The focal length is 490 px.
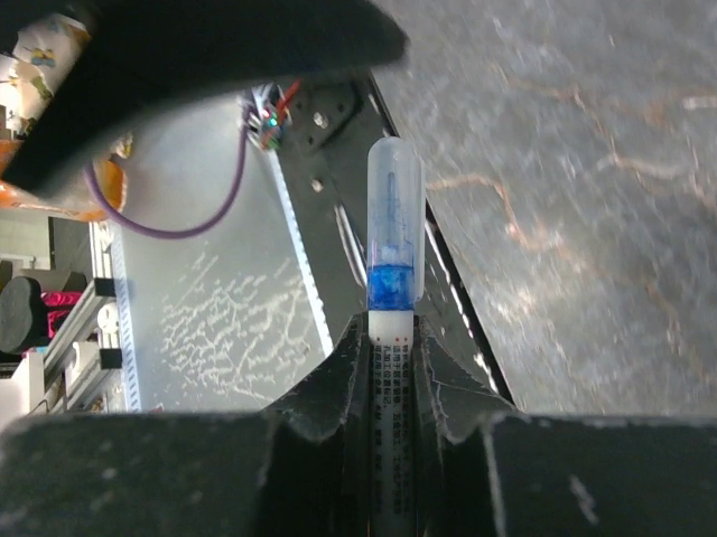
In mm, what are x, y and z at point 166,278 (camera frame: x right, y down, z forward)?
(-225, 11, 591)

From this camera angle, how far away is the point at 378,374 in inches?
3.80

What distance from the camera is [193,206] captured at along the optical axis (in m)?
0.56

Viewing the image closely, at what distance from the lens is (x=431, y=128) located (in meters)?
0.33

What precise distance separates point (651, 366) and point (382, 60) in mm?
180

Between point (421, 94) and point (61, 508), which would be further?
point (421, 94)

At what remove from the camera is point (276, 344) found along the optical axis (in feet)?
1.39

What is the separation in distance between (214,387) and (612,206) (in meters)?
0.40

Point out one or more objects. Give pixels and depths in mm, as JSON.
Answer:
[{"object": "counter", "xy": [711, 168], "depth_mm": 204}, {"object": "blue pen", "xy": [392, 382], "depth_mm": 92}]

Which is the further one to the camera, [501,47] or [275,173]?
[275,173]

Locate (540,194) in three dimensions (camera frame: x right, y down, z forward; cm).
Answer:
(10.2, -4.2, 26.3)

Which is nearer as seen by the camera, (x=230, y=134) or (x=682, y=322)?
(x=682, y=322)

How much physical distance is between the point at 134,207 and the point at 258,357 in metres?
0.37

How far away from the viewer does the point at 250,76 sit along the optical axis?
0.469 feet

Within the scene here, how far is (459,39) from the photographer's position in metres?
0.32

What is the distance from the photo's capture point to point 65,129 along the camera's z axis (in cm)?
13.0

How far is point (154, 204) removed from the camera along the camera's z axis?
2.098 feet

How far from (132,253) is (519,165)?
56.2 cm
